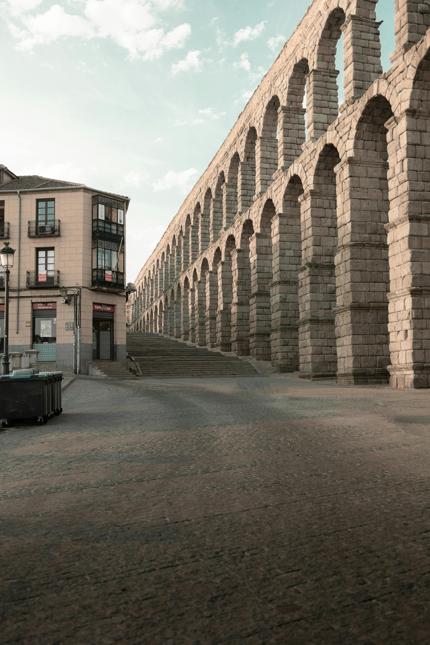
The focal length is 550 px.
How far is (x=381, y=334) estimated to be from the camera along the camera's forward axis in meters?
18.4

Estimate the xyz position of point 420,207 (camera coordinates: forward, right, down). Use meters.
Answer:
(15.22, 5.69, -3.19)

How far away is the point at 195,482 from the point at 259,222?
85.2 feet

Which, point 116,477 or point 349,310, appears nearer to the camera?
point 116,477

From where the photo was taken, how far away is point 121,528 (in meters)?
3.30

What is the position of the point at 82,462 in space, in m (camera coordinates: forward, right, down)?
(5.65, -1.37, 1.44)

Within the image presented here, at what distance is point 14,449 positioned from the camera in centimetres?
679

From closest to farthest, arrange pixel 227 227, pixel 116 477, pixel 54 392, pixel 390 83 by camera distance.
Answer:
pixel 116 477
pixel 54 392
pixel 390 83
pixel 227 227

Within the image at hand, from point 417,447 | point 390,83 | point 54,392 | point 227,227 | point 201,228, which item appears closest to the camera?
point 417,447

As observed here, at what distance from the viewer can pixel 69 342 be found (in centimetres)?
2962

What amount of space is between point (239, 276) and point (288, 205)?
8355 mm

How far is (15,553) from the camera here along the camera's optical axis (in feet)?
9.59

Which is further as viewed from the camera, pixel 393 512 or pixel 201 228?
pixel 201 228

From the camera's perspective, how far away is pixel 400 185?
15.5 m

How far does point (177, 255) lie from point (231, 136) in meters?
21.4

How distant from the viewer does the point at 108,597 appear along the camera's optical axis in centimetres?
234

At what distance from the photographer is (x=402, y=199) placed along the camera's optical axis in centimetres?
1542

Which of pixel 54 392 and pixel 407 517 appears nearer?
pixel 407 517

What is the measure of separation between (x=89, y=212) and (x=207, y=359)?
10.9 m

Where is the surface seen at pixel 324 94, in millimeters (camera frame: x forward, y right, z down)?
(22375, 4461, -9282)

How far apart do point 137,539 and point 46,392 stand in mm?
7006

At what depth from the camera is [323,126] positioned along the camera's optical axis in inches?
875

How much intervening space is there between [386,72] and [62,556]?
17454 mm
